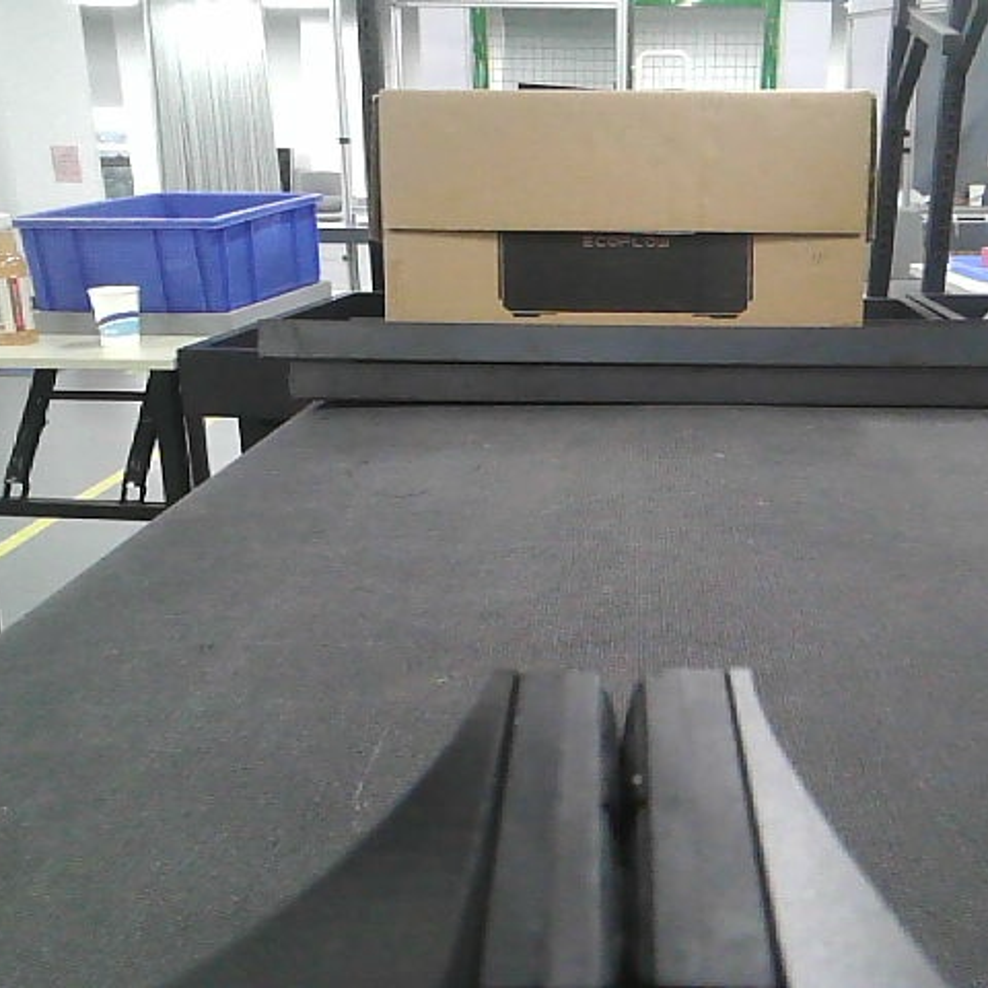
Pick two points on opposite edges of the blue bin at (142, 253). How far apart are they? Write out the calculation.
Physical size: about 46.7 cm
Edge pixels: (25, 253), (318, 253)
Size in the image = 318 - 25 = 293 px
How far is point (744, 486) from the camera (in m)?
0.728
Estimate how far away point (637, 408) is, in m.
0.936
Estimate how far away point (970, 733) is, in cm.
42.5
